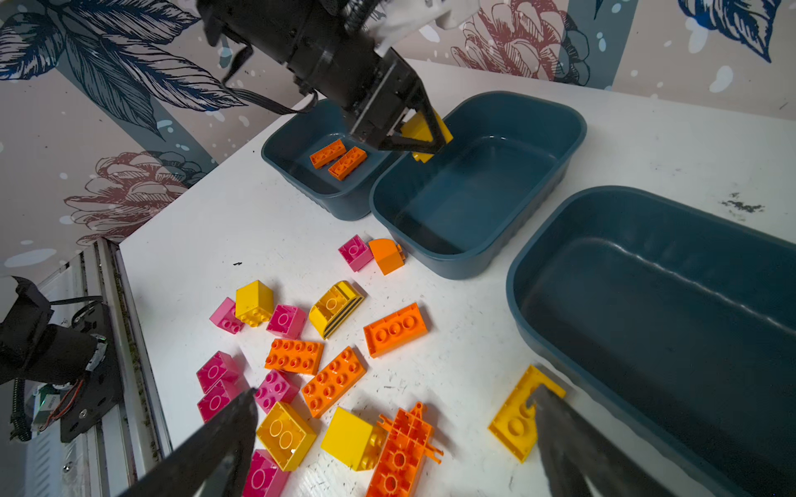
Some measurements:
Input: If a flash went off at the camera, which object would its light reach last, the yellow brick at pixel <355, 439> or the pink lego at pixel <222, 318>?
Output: the pink lego
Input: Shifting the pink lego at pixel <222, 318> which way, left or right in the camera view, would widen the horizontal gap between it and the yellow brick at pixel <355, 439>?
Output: left
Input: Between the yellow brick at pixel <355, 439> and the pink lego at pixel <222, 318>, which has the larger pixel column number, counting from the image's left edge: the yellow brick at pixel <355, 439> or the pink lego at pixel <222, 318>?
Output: the yellow brick
